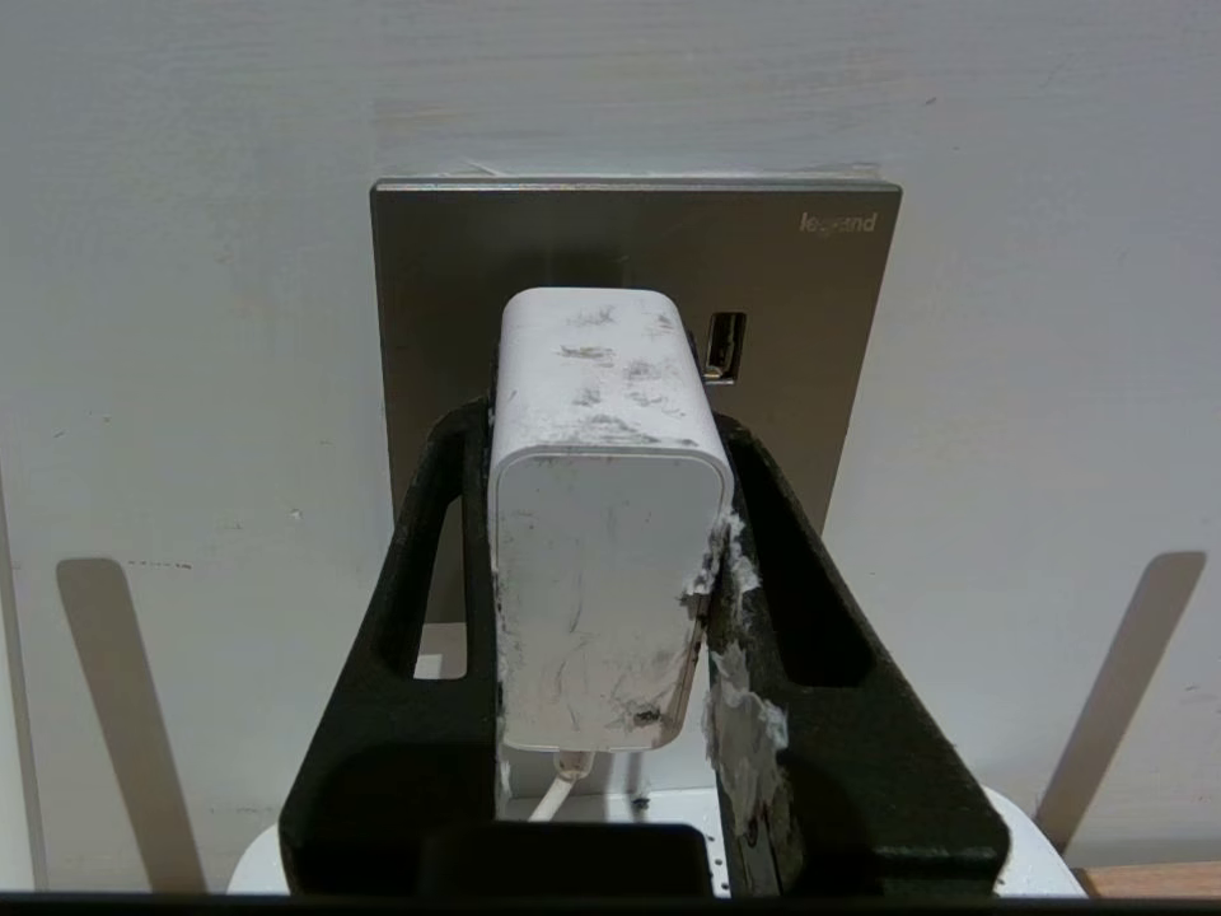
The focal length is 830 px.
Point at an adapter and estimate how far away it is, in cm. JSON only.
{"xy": [600, 509], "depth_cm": 9.4}
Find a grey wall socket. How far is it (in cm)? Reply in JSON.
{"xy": [800, 319], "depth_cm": 13.4}
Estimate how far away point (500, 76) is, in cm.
12.3
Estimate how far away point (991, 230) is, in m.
0.138
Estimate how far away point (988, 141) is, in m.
0.130
